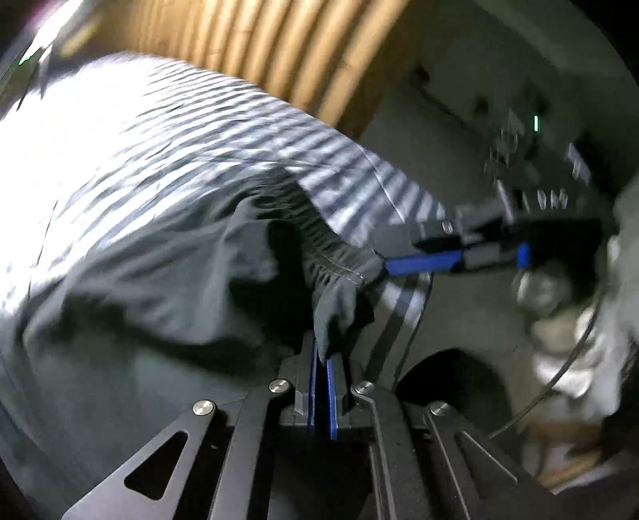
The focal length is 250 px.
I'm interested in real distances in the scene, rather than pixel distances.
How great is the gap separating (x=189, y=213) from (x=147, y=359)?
97 mm

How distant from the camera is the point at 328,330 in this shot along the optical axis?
0.349 feet

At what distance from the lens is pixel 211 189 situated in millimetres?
175

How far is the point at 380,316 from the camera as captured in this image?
6.82 inches

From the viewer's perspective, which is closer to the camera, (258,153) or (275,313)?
(275,313)

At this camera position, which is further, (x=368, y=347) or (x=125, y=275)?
(x=368, y=347)

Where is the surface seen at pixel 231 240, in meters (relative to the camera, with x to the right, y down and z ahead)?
(-0.049, -0.017, 0.130)

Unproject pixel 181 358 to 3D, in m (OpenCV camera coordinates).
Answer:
(-0.070, 0.044, 0.105)

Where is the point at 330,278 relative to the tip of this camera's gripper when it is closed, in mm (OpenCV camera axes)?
(6, -31, 7)

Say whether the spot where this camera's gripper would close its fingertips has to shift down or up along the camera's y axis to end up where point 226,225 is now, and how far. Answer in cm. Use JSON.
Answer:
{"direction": "up", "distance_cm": 6.3}

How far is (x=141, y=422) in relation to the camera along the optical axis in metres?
0.080

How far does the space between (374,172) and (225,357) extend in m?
0.261

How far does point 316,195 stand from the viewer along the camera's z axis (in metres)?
0.220

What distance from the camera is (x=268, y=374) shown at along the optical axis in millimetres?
113

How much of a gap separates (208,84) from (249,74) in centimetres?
8.8

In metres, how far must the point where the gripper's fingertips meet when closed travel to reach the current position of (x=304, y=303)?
0.019

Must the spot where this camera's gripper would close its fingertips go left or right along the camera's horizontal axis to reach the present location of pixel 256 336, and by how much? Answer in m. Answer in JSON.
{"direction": "left", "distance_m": 0.032}

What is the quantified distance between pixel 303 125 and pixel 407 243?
22.2 cm

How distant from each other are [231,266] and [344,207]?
0.134m

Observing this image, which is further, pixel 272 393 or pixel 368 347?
pixel 368 347

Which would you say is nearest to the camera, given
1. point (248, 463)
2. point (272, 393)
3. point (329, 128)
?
point (248, 463)

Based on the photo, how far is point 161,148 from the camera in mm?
179

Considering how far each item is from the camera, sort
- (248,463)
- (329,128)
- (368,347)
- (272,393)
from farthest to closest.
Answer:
(329,128) → (368,347) → (272,393) → (248,463)

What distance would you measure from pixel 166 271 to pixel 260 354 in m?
0.072

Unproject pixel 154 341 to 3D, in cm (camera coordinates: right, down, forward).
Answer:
(-8.6, 3.7, 10.3)

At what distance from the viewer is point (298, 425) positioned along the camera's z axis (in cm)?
6.2

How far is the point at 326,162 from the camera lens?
0.836ft
